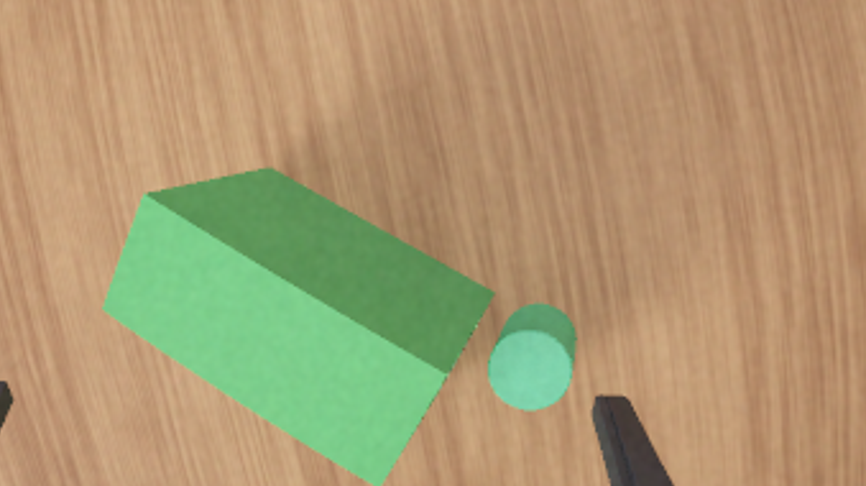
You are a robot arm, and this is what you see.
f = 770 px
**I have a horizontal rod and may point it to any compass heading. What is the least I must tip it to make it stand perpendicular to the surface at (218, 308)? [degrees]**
90

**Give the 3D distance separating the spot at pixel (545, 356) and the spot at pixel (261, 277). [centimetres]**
9.3

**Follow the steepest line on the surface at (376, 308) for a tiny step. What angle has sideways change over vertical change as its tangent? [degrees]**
0

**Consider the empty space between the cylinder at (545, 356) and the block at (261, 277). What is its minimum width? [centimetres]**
0.8

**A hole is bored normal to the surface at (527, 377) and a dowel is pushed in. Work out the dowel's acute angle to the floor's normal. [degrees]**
0

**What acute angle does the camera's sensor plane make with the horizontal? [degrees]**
16

